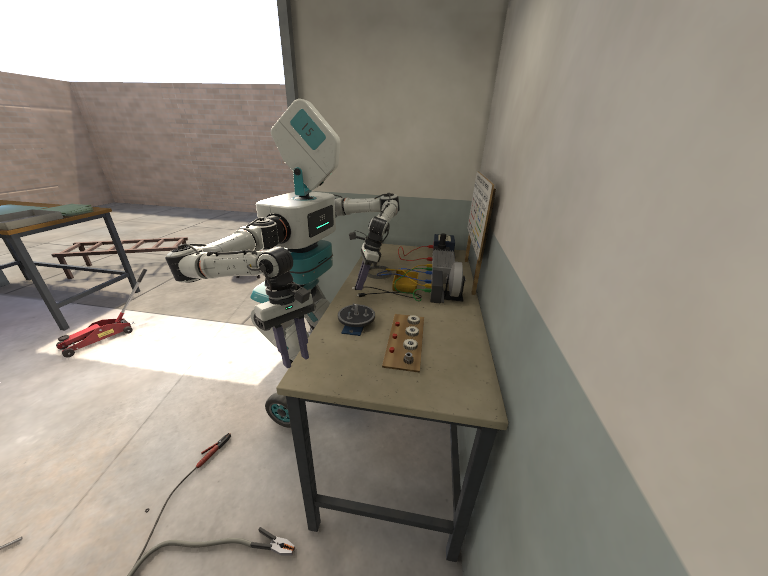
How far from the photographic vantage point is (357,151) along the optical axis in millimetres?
1723

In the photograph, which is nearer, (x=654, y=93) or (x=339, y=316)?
(x=654, y=93)

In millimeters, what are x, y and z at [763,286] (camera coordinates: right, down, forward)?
(285, -1, 222)

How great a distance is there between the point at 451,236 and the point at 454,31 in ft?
3.242

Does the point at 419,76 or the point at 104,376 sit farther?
the point at 104,376

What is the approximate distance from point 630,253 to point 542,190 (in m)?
0.373

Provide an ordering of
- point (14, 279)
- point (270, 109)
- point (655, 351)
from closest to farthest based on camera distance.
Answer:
point (655, 351), point (14, 279), point (270, 109)

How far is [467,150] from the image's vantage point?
163.0cm

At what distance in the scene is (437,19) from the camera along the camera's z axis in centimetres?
140.4

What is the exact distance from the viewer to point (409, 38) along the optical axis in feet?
4.765

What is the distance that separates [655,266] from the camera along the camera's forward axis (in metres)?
0.328

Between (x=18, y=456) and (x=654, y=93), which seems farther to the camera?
(x=18, y=456)

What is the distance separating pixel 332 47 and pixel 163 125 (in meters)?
5.564

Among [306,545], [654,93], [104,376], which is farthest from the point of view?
[104,376]

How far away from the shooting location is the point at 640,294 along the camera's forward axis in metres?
0.346

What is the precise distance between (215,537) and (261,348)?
1178mm

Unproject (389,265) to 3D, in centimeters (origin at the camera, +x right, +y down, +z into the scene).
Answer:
(3.0, -12.2, 160.9)

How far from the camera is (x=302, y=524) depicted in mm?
1214

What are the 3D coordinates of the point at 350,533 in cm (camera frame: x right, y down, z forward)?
(-13.5, 98.9, 119.2)

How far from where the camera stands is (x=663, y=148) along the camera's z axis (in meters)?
0.334

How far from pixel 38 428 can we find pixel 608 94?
2.643m

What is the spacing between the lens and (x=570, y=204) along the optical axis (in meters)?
0.543

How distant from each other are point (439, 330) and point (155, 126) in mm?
6816
